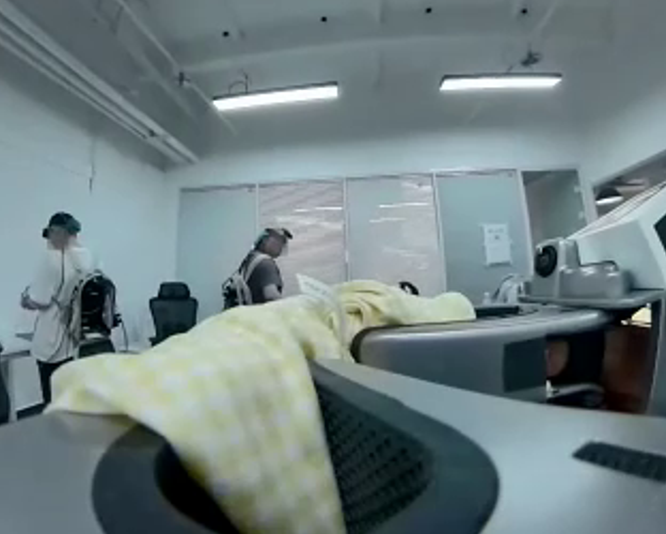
1. At what distance from the camera does pixel [316, 210] appear?
360 cm
2. Tell me how far into the scene pixel [438, 58] sits, measured from the camera.
308 cm
3. Can you tell how far pixel [500, 13] is from the camera?
249 cm
4. I'm trying to figure out if pixel [33, 400] or pixel [485, 33] is closer to the camera. Which?
Pixel [33, 400]
5. what is distance of pixel [163, 238] to the camera
359 cm
6. does the camera sit more than 100 cm from pixel [445, 67]
Answer yes or no.
Yes
